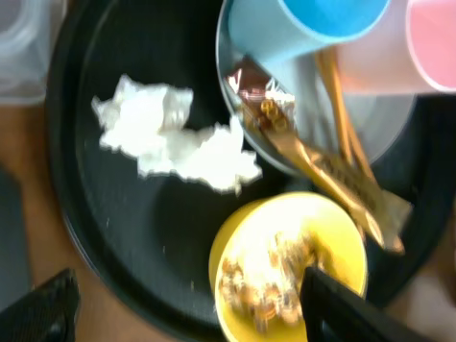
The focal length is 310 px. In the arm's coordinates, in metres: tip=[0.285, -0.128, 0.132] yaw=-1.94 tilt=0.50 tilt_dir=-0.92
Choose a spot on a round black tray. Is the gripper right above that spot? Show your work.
Round black tray: pixel (144, 222)
Where the gripper would land: (139, 211)
Error right in the picture ≈ 0.003 m
Error up in the picture ≈ -0.007 m
Picture right, in the arm's axes = (cos(yaw), sin(yaw)) = (cos(-1.94), sin(-1.94)) = (-0.361, -0.933)
Picture up, in the arm's axes = (-sin(yaw), cos(yaw)) = (0.933, -0.361)
Move = error right × picture right + error up × picture up = 0.003 × (-0.361, -0.933) + (-0.007) × (0.933, -0.361) = (-0.008, 0.000) m
New position = tip + move = (0.285, -0.128) + (-0.008, 0.000) = (0.277, -0.128) m
Distance to move = √((-0.008)² + 0.000²) = 0.008 m
Lined up (within 0.02 m)? 0.008 < 0.02, so yes
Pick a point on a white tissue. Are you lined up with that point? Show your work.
White tissue: pixel (144, 115)
Where the gripper would land: (139, 211)
Error right in the picture ≈ -0.002 m
Error up in the picture ≈ 0.064 m
Picture right, in the arm's axes = (cos(yaw), sin(yaw)) = (cos(-1.94), sin(-1.94)) = (-0.361, -0.933)
Picture up, in the arm's axes = (-sin(yaw), cos(yaw)) = (0.933, -0.361)
Move = error right × picture right + error up × picture up = -0.002 × (-0.361, -0.933) + 0.064 × (0.933, -0.361) = (0.060, -0.021) m
New position = tip + move = (0.285, -0.128) + (0.060, -0.021) = (0.345, -0.149) m
Distance to move = √(0.060² + (-0.021)²) = 0.064 m
Lined up (within 0.02 m)? 0.064 ≥ 0.02, so no
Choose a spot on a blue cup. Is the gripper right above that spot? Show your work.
Blue cup: pixel (282, 29)
Where the gripper would land: (139, 211)
Error right in the picture ≈ 0.071 m
Error up in the picture ≈ 0.113 m
Picture right, in the arm's axes = (cos(yaw), sin(yaw)) = (cos(-1.94), sin(-1.94)) = (-0.361, -0.933)
Picture up, in the arm's axes = (-sin(yaw), cos(yaw)) = (0.933, -0.361)
Move = error right × picture right + error up × picture up = 0.071 × (-0.361, -0.933) + 0.113 × (0.933, -0.361) = (0.080, -0.107) m
New position = tip + move = (0.285, -0.128) + (0.080, -0.107) = (0.365, -0.235) m
Distance to move = √(0.080² + (-0.107)²) = 0.134 m
Lined up (within 0.02 m)? 0.134 ≥ 0.02, so no
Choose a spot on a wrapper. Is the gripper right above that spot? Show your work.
Wrapper: pixel (378, 210)
Where the gripper would land: (139, 211)
Error right in the picture ≈ 0.162 m
Error up in the picture ≈ 0.005 m
Picture right, in the arm's axes = (cos(yaw), sin(yaw)) = (cos(-1.94), sin(-1.94)) = (-0.361, -0.933)
Picture up, in the arm's axes = (-sin(yaw), cos(yaw)) = (0.933, -0.361)
Move = error right × picture right + error up × picture up = 0.162 × (-0.361, -0.933) + 0.005 × (0.933, -0.361) = (-0.054, -0.153) m
New position = tip + move = (0.285, -0.128) + (-0.054, -0.153) = (0.231, -0.281) m
Distance to move = √((-0.054)² + (-0.153)²) = 0.162 m
Lined up (within 0.02 m)? 0.162 ≥ 0.02, so no
